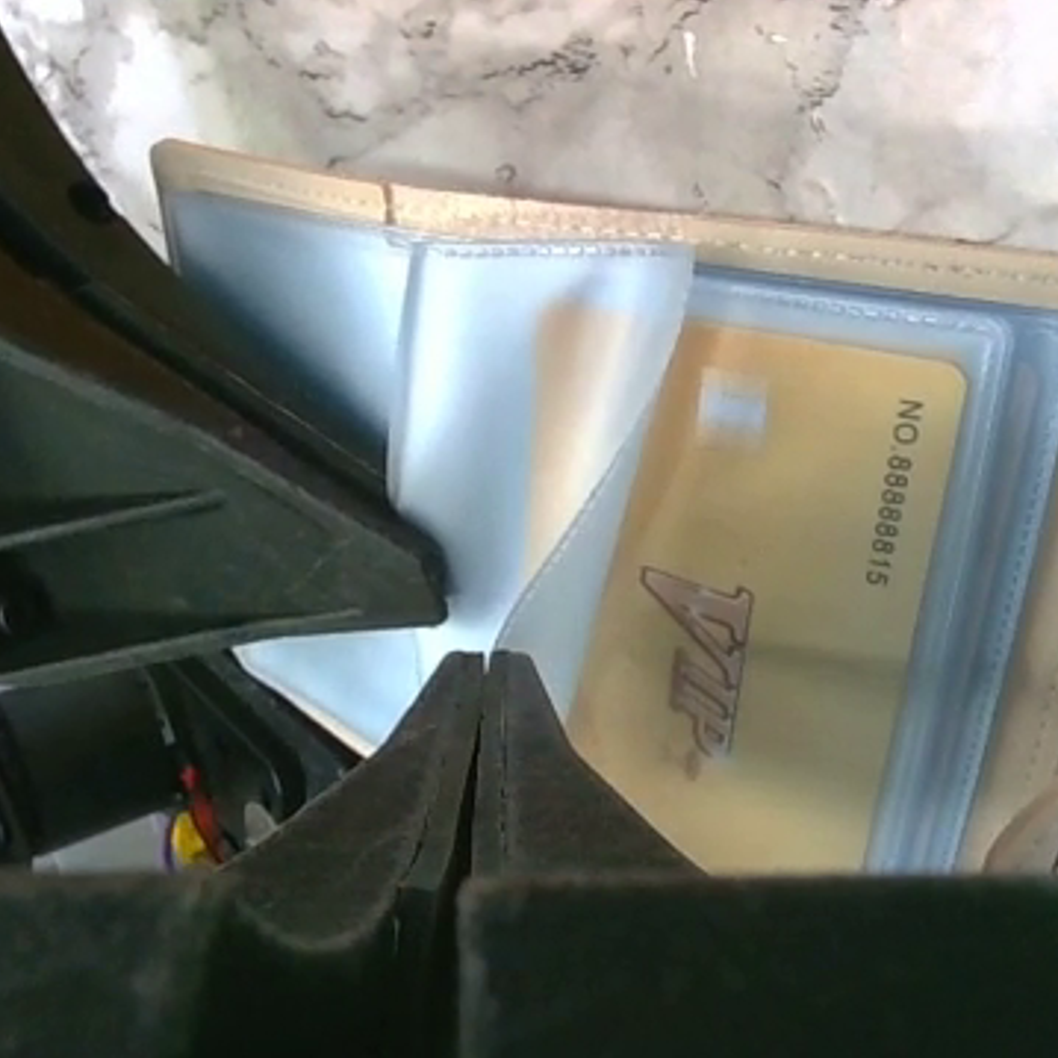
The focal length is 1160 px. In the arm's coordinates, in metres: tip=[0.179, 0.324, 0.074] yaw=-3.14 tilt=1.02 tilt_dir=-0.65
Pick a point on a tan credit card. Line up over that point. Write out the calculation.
Tan credit card: pixel (738, 711)
Spot straight below the gripper: (777, 582)
Gap right in the picture ~ -0.007 m
Gap up in the picture ~ -0.025 m
Picture right, in the arm's axes = (cos(yaw), sin(yaw)) = (cos(-3.14), sin(-3.14)) = (-1.000, -0.002)
Picture up, in the arm's axes = (-sin(yaw), cos(yaw)) = (0.002, -1.000)
Move = gap right * picture right + gap up * picture up = -0.007 * (-1.000, -0.002) + (-0.025) * (0.002, -1.000) = (0.007, 0.025) m
New position = tip + move = (0.179, 0.324) + (0.007, 0.025) = (0.186, 0.349) m
Distance to move = sqrt(0.007**2 + 0.025**2) = 0.026 m
Lined up already (within 0.02 m)? 0.026 >= 0.02, so no
